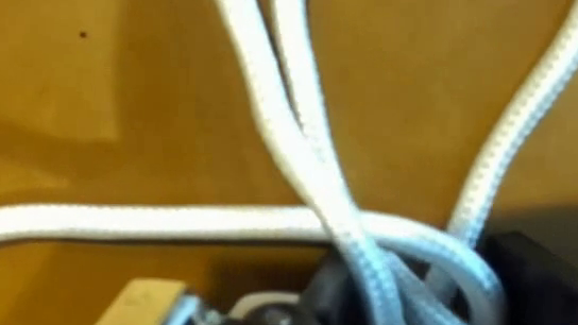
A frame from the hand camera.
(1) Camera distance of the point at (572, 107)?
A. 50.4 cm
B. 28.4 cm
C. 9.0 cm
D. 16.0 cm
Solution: D. 16.0 cm
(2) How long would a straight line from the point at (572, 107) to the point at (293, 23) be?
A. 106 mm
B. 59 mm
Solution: B. 59 mm
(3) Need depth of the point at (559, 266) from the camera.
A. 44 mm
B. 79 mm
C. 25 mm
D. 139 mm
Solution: D. 139 mm
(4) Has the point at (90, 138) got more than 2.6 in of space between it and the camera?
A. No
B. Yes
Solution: B. Yes
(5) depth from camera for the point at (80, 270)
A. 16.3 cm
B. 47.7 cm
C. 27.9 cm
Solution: A. 16.3 cm
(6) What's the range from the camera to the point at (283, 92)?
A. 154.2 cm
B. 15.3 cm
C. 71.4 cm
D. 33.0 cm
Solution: B. 15.3 cm
